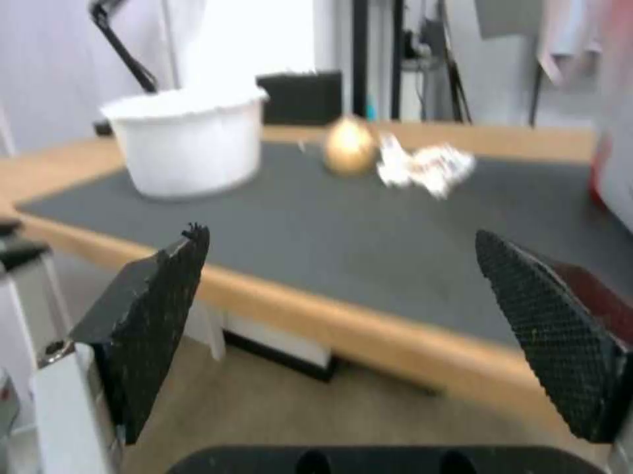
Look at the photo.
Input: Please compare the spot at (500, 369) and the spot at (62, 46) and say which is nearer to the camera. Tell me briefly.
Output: Pretty sure it's the spot at (500, 369).
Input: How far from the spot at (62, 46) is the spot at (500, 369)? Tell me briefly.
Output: That's roughly 1430mm.
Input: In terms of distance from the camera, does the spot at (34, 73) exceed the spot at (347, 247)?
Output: yes
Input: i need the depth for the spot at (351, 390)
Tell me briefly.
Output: 1181mm or so.
